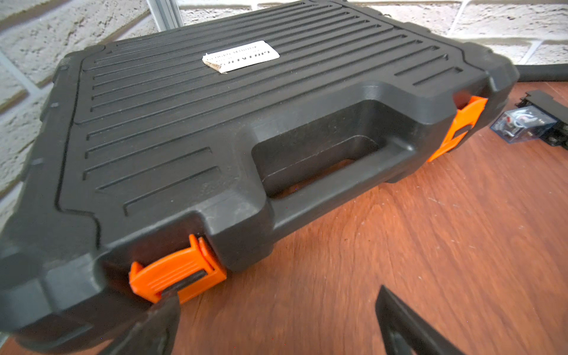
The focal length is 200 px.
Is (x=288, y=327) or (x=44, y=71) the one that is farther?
(x=44, y=71)

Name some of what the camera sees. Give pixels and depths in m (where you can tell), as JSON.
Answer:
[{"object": "black ribbed tool case", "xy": [245, 123], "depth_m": 0.131}, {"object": "small clear-and-black relay", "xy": [522, 126]}]

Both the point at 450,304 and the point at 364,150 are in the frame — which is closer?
the point at 450,304

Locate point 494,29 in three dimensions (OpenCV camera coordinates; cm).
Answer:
(34.3, -23.3, 32.0)

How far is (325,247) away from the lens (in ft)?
0.526

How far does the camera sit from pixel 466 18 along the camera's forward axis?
0.316 meters

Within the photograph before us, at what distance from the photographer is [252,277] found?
0.150 metres

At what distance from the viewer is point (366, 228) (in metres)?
0.168

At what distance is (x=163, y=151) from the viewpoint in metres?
0.119

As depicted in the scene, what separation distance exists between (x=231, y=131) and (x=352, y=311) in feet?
0.449

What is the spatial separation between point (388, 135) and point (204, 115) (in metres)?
0.138

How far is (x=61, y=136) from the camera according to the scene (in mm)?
131

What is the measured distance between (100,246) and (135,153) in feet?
0.175

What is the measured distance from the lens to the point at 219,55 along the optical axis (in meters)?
0.192

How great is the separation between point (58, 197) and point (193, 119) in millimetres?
81

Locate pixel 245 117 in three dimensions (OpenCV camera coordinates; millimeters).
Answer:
(-23, -43, 136)

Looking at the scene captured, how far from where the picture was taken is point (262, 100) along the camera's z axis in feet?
0.480

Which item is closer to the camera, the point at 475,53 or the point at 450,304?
the point at 450,304
